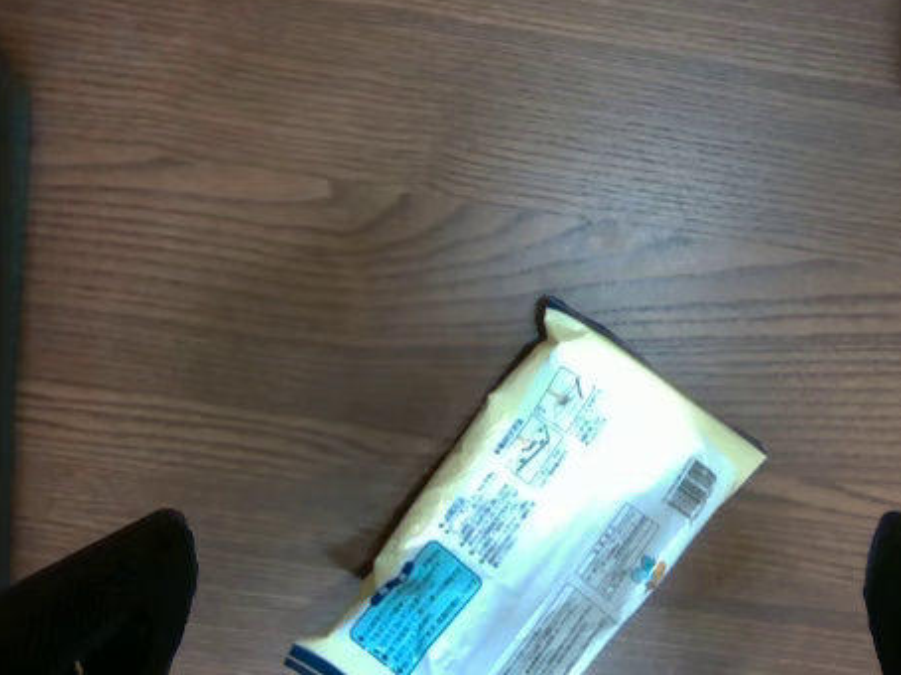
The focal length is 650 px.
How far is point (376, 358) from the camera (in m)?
0.34
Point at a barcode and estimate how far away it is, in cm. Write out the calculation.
Pixel: (691, 489)
Edge pixels: (678, 511), (707, 466)
Size in pixels = sqrt((707 - 678)**2 + (511 - 466)**2) = 54 px
Real size ~ 2.6 cm
Distance from the camera = focal length * real size / size in pixels = 650 * 2.6 / 54 = 31.3 cm
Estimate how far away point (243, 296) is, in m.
0.33
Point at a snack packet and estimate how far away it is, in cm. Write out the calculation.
Pixel: (586, 477)
Edge pixels: (428, 484), (619, 626)
Size in pixels = sqrt((619 - 428)**2 + (626 - 484)**2) = 238 px
Real size ~ 11.5 cm
Distance from the camera = focal length * real size / size in pixels = 650 * 11.5 / 238 = 31.4 cm
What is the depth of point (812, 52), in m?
0.34
